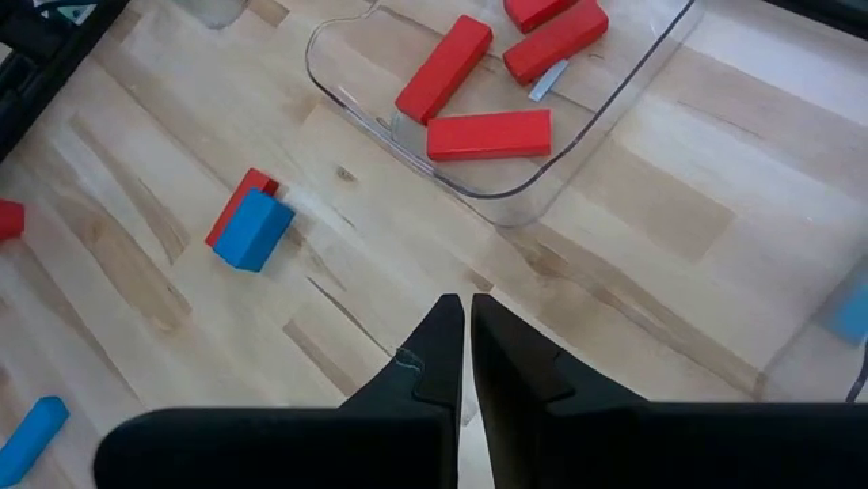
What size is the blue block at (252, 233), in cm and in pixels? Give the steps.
Actual span ≈ 6.1 cm
Edges: (232, 266), (274, 199)
Apparent span = √((274 − 232)² + (266 − 199)²) = 79 px
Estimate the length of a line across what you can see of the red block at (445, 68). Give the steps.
Actual span ≈ 3.2 cm
Edges: (430, 57), (462, 82)
Apparent span = √((462 − 430)² + (82 − 57)²) = 41 px
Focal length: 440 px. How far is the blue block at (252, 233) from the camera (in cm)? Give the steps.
Depth = focal length × actual span / apparent span = 440 × 6.1 / 79 = 34.0 cm
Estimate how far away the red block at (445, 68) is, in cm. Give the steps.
Depth = focal length × actual span / apparent span = 440 × 3.2 / 41 = 34.3 cm
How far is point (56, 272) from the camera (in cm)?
43.2
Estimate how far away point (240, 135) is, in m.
0.406
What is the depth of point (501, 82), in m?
0.344
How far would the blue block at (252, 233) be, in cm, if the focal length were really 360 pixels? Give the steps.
Depth = focal length × actual span / apparent span = 360 × 6.1 / 79 = 27.8 cm
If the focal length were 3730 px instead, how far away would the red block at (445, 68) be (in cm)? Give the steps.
Depth = focal length × actual span / apparent span = 3730 × 3.2 / 41 = 291.1 cm
